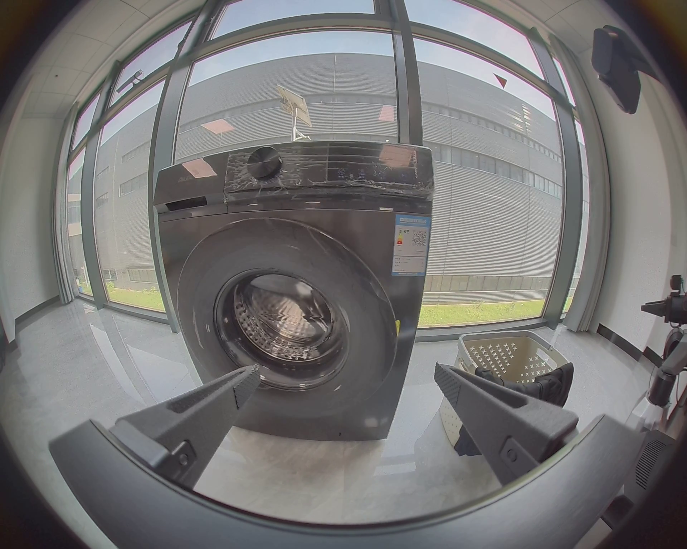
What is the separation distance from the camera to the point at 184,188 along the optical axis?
0.913 feet

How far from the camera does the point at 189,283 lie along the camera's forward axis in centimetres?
31.0

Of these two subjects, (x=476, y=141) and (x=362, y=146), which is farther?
(x=476, y=141)

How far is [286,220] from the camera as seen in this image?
27.3 cm

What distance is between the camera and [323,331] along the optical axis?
1.308ft

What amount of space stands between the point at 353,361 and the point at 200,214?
0.433 metres

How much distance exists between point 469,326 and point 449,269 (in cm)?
47.7

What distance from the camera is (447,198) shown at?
35.75 inches

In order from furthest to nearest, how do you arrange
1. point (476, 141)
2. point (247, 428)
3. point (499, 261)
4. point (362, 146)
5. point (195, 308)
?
point (499, 261)
point (476, 141)
point (247, 428)
point (195, 308)
point (362, 146)

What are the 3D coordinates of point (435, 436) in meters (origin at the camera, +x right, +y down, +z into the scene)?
(0.332, 0.585, 0.492)

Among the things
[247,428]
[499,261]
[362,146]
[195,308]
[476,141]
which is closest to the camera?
[362,146]

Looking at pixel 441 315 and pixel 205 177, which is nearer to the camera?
pixel 205 177

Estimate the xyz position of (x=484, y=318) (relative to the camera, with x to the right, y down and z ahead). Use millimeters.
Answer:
(1021, 321, 1123)

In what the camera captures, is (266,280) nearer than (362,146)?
No

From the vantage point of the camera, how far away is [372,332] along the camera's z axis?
33.3 cm

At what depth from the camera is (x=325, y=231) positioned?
310 mm

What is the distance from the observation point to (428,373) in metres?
0.811

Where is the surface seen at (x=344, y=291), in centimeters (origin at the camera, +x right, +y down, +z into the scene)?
(0.3, 2.9, 31.6)

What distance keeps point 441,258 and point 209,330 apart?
110.6 cm

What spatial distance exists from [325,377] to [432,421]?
20.59 inches

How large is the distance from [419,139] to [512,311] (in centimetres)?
139.2

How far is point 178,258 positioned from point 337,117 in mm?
975

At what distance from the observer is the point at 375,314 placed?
31.7 cm
